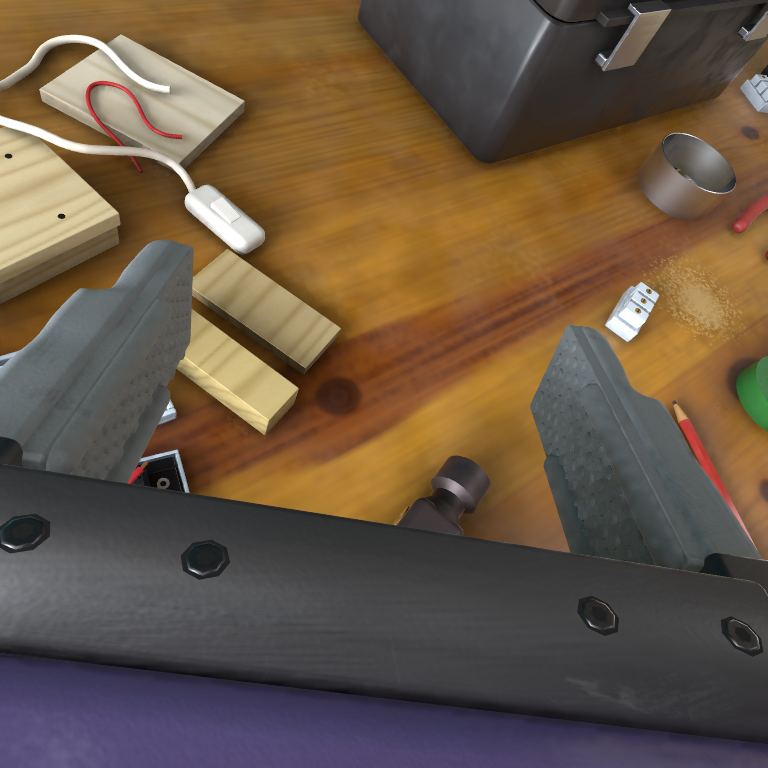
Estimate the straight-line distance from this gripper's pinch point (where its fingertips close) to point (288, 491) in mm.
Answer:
182

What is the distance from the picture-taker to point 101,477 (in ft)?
0.339

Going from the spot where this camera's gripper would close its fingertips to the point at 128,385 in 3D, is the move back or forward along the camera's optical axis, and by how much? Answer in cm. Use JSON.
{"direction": "back", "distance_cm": 4.4}

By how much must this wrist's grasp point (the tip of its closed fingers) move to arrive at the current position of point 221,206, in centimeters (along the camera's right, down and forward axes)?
(-10.2, -10.0, 22.0)

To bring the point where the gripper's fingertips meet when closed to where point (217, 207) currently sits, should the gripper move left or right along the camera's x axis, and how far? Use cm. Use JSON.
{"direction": "left", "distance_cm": 10.5}

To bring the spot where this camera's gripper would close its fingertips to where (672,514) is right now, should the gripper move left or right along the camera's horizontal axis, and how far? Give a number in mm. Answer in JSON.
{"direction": "right", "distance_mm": 51}

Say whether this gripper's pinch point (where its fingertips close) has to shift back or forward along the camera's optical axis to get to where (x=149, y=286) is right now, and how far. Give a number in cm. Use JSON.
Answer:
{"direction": "back", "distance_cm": 3.4}

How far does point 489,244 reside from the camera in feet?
1.484

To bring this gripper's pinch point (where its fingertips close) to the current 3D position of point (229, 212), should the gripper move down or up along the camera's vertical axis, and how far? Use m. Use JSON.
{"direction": "up", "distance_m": 0.097}

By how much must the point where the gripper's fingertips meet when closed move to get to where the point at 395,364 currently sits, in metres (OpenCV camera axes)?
(0.009, 0.001, 0.220)

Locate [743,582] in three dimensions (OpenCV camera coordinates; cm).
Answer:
(4.6, 2.5, 7.4)

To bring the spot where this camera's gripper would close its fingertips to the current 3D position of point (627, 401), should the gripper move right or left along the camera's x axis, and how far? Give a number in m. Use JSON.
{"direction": "right", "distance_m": 0.054}

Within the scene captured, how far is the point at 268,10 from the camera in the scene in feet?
1.701

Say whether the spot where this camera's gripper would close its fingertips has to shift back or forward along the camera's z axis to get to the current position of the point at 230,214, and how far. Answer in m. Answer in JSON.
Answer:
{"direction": "forward", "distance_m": 0.221}

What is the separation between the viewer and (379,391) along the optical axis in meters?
0.360

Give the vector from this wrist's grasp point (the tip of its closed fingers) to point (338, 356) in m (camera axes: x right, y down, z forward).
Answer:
(-0.027, -0.004, 0.211)

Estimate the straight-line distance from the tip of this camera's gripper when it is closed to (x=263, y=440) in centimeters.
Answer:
18.8

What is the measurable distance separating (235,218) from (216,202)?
0.051 feet
